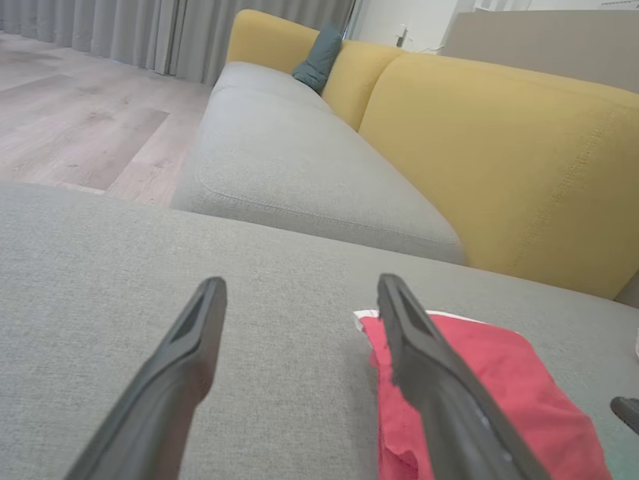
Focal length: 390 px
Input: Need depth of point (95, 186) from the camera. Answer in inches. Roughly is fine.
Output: 48 inches
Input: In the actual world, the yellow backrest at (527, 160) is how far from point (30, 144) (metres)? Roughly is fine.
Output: 1.56 metres
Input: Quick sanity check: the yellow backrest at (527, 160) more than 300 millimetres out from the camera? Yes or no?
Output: yes
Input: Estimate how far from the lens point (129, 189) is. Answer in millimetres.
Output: 1266 millimetres
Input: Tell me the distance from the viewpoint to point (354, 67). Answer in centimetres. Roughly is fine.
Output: 192 centimetres
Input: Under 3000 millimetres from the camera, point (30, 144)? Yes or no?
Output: yes
